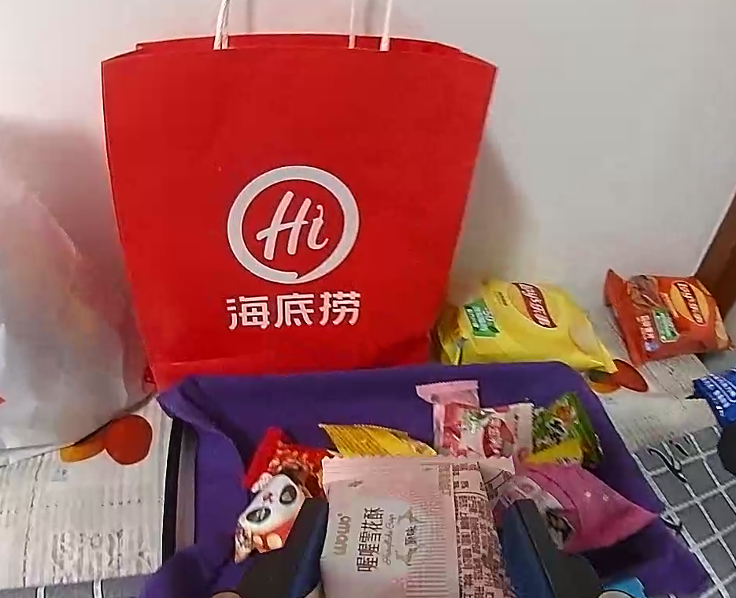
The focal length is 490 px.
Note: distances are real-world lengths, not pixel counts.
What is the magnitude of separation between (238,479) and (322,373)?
10.3 centimetres

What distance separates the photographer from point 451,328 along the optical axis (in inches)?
16.82

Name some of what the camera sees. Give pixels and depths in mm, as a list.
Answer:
- purple-lined box (284,401): 358 mm
- pink snack packet (427,582): 88 mm

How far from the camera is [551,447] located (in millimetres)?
322

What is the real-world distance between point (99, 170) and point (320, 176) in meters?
0.20

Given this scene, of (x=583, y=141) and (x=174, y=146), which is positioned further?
(x=583, y=141)

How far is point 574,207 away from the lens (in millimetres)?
481

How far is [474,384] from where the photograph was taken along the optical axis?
1.283ft

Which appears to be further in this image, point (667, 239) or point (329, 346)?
point (667, 239)

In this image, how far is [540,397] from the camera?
0.40m

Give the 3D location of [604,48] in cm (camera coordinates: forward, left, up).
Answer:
(37.0, -20.7, 24.5)

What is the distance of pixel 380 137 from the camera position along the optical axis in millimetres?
281

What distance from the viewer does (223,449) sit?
31.9cm

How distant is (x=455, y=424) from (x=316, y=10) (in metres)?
0.32

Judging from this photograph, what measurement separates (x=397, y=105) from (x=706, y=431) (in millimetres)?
414

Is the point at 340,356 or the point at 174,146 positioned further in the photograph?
the point at 340,356

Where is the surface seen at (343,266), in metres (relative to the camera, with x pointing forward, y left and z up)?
(0.330, 0.017, 0.022)

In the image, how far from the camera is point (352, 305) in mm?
348
